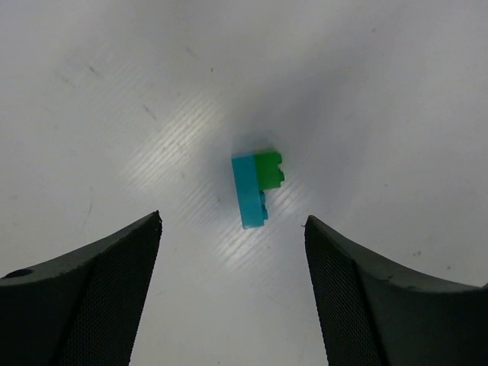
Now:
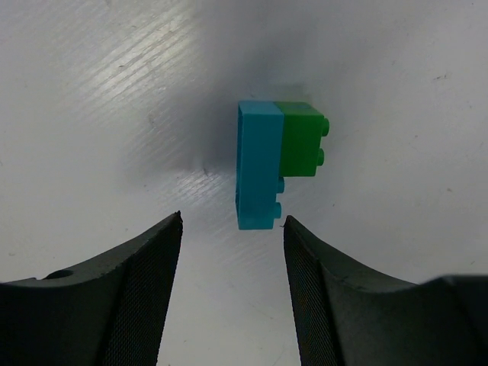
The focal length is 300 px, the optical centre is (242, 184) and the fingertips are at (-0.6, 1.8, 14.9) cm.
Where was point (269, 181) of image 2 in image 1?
[254, 195]
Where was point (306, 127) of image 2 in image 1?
[268, 160]
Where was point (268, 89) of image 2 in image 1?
[247, 144]
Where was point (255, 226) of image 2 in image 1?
[253, 225]
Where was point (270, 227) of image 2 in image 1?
[262, 224]
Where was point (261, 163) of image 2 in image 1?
[246, 185]
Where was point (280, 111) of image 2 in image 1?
[251, 154]
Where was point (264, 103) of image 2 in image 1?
[245, 152]
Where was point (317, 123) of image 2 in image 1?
[273, 156]
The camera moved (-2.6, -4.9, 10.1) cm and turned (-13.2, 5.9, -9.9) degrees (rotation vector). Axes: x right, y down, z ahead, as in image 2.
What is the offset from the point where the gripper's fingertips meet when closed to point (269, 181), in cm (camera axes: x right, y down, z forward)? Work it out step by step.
In image 1: (254, 195)
Lens distortion: small
Without the rotation = (254, 195) rotated by (13.2, -5.9, 9.9) degrees = (227, 125)
Parallax in y = 125 - 181 = -56 px
Pixels from centre = 125 - 184 = -59 px
Depth = (focal length * move down - pixels from centre * move ahead) / parallax = (300 * (-4.9) - (-59) * 10.1) / (-56) = (-1470 - (-595.9)) / (-56) = -874.1 / (-56) = 15.6 cm
Right of the camera = (x - centre x) * depth / focal length = (269 - 242) * 15.6 / 300 = 1.4 cm
Down from the camera = (y - centre y) * depth / focal length = (181 - 184) * 15.6 / 300 = -0.2 cm
Offset = (right, down, depth) - fingertips = (1.4, -0.2, 15.6) - (-0.6, 1.8, 14.9) = (2.0, -2.0, 0.7) cm
Between the fingers? no
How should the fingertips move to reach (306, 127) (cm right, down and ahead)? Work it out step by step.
In image 1: (268, 160)
Lens distortion: small
Without the rotation = (268, 160) rotated by (13.2, -5.9, 9.9) degrees = (248, 91)
Parallax in x = 248 - 306 = -58 px
Pixels from centre = 248 - 242 = 6 px
Depth = (focal length * move right - pixels from centre * move ahead) / parallax = (300 * (-2.6) - 6 * 10.1) / (-58) = (-780 - 60.6) / (-58) = -840.6 / (-58) = 14.5 cm
Right of the camera = (x - centre x) * depth / focal length = (306 - 242) * 14.5 / 300 = 3.1 cm
Down from the camera = (y - centre y) * depth / focal length = (127 - 184) * 14.5 / 300 = -2.8 cm
Offset = (right, down, depth) - fingertips = (3.1, -2.8, 14.5) - (-0.6, 1.8, 14.9) = (3.7, -4.6, -0.4) cm
Between the fingers? no
